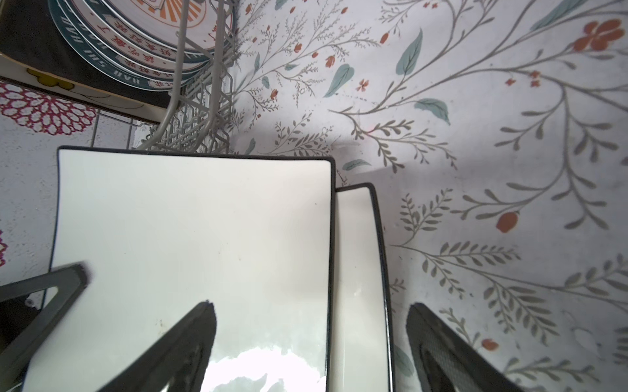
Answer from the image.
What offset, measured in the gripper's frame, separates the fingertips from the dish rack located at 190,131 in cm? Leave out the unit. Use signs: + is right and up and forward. (-19.8, 0.5, 31.0)
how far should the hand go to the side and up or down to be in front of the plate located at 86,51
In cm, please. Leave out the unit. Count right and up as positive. (-29.6, 11.2)
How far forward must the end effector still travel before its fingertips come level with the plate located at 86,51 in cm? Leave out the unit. 28.0
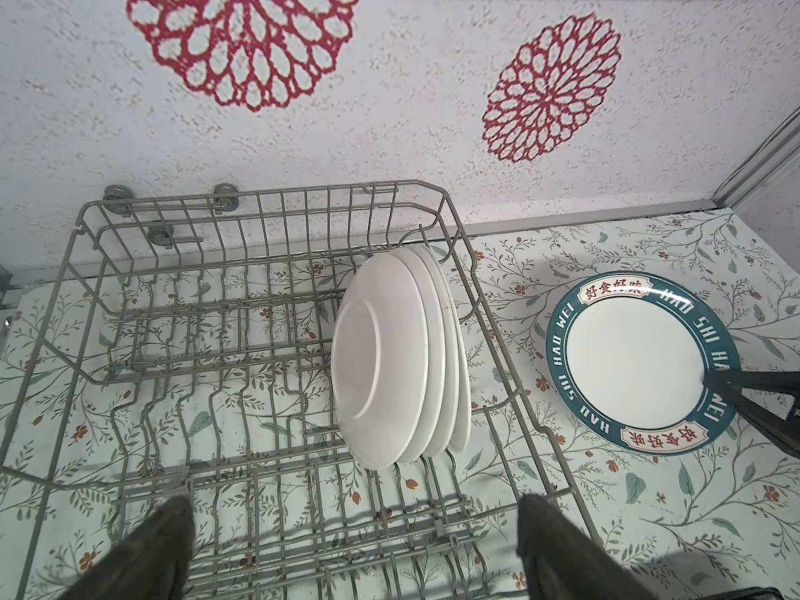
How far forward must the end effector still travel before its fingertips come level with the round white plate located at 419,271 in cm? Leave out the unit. 19.4
